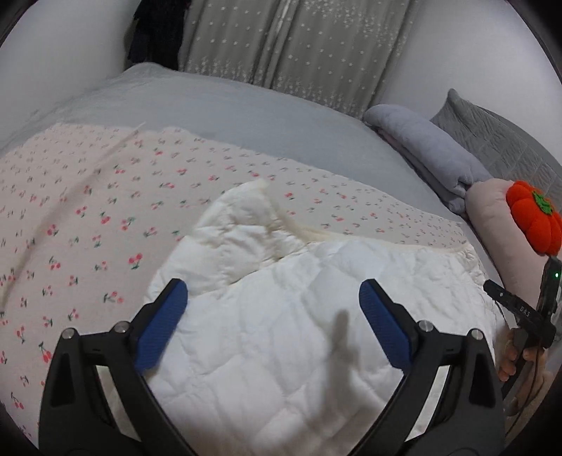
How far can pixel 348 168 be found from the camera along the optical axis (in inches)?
18.33

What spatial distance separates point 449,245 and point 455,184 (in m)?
0.342

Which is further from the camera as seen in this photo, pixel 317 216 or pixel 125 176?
pixel 317 216

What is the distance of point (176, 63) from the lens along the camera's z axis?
1.418 metres

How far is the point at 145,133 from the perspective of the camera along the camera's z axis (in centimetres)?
30.6

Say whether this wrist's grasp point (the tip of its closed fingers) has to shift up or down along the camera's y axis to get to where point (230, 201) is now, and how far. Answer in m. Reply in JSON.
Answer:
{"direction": "up", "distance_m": 0.051}

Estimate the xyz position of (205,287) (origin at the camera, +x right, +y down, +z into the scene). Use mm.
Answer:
(-47, 46, 143)

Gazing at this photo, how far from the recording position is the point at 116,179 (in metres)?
0.212

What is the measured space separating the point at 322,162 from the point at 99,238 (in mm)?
418

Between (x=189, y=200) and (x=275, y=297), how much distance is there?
148mm

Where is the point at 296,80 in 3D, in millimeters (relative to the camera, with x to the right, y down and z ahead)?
(236, -1344, 1737)

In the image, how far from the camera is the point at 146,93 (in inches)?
19.63

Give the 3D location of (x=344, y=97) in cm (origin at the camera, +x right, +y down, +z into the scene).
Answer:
(75.4, -128.5, 188.1)

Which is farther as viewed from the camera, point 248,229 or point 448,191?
point 448,191

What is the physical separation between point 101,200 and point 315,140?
0.509m

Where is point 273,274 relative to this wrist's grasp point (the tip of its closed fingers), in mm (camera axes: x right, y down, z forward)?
(2, 6, 34)

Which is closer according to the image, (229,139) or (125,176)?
(125,176)

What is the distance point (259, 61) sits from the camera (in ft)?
5.078

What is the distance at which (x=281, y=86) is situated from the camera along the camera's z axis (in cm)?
174.9

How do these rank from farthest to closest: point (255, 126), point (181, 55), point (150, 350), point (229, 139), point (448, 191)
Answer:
point (181, 55) > point (448, 191) > point (255, 126) > point (229, 139) > point (150, 350)

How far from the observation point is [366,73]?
5.512 ft

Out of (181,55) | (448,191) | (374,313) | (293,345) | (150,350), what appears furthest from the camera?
(181,55)

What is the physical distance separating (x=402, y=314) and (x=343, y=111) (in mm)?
2376

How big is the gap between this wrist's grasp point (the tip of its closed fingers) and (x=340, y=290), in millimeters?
63

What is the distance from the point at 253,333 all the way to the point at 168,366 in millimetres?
60

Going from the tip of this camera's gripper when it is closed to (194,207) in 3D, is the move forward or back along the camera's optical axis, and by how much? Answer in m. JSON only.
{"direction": "forward", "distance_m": 0.096}

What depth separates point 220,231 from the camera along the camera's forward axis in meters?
0.160
